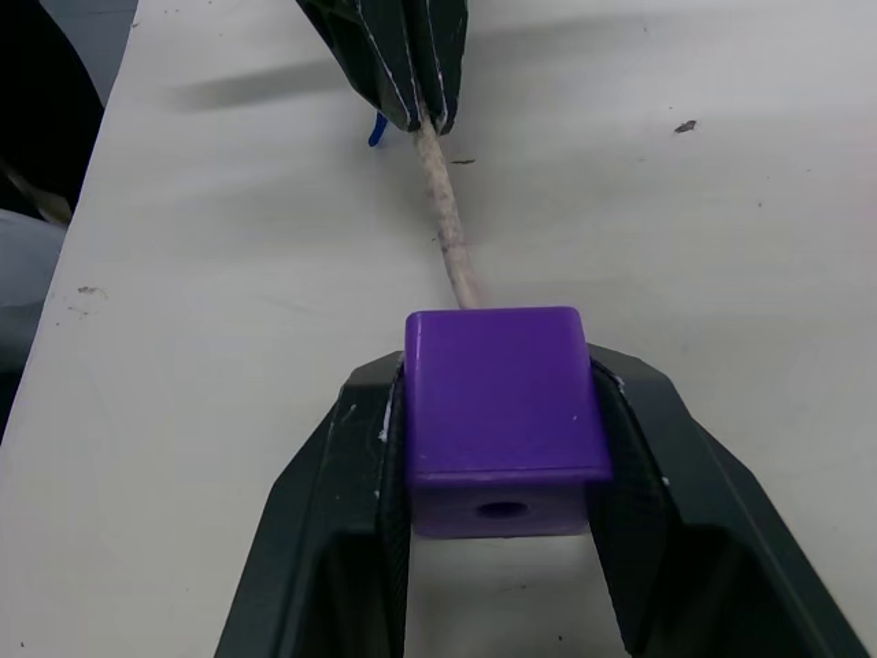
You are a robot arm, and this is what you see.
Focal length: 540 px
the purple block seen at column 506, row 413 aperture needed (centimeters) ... 2.7
